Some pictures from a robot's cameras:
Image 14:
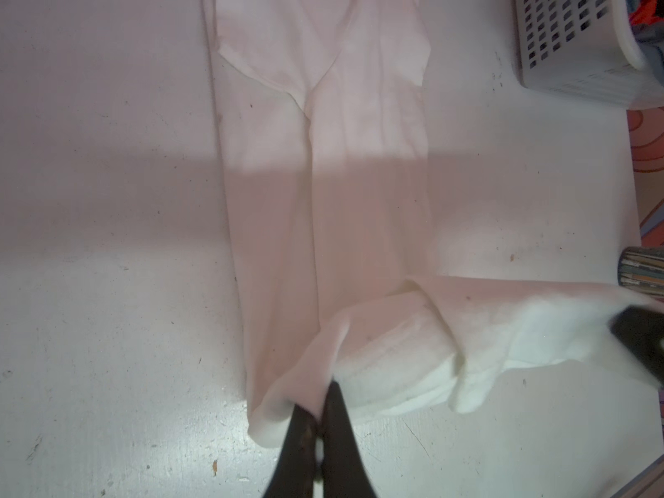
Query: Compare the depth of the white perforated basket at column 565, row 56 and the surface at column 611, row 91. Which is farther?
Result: surface at column 611, row 91
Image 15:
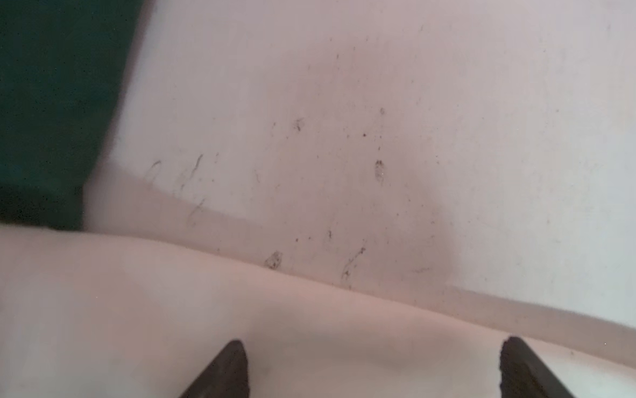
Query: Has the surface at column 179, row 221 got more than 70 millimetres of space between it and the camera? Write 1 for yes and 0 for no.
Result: 1
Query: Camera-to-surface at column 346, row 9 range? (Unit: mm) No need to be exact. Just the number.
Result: 113
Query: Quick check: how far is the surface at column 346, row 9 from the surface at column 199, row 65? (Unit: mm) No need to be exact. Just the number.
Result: 50
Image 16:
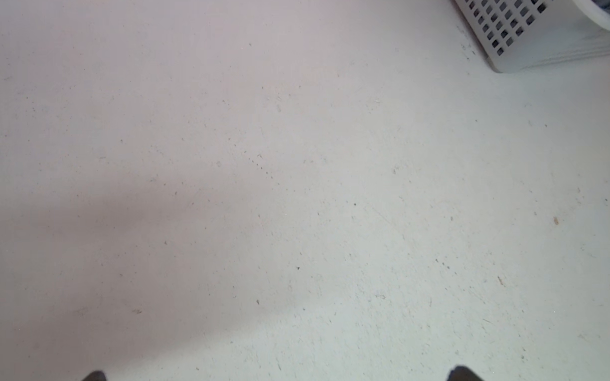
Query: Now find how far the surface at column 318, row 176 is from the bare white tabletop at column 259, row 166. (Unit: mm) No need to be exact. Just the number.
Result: 48
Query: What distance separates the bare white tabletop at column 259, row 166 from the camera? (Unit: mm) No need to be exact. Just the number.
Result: 249
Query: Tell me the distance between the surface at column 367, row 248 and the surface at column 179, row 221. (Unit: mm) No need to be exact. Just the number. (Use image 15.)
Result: 59
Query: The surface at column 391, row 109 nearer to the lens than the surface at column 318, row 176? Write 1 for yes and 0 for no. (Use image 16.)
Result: 0
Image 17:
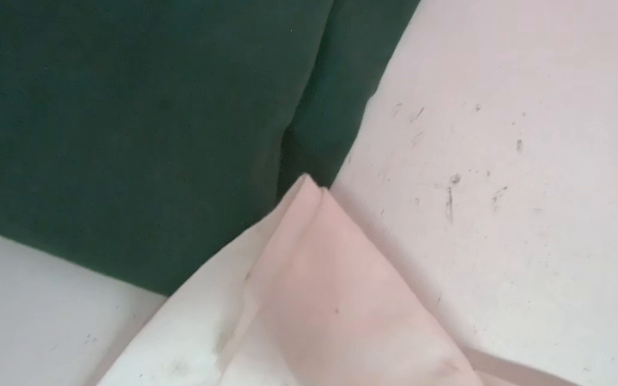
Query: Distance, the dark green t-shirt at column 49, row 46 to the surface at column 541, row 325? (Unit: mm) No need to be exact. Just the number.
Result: 235
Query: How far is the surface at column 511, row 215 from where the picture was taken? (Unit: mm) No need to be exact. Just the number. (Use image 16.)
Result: 335
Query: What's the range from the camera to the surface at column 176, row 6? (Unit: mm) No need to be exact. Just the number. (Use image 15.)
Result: 115
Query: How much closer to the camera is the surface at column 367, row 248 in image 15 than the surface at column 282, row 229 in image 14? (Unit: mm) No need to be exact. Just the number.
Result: 104
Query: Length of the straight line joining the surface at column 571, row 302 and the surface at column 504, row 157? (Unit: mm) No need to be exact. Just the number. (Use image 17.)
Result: 77
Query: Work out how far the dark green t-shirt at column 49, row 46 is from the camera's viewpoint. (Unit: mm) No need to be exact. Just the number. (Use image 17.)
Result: 145
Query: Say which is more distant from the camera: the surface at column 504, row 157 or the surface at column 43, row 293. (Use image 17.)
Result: surface at column 504, row 157
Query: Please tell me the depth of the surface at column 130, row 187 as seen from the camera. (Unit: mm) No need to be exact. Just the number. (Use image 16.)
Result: 206
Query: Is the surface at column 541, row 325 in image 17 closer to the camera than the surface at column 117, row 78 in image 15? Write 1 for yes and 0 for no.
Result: 0
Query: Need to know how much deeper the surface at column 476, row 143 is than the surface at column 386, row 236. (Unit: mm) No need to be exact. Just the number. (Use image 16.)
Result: 86
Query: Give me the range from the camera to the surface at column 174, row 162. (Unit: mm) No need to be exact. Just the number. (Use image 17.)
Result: 149
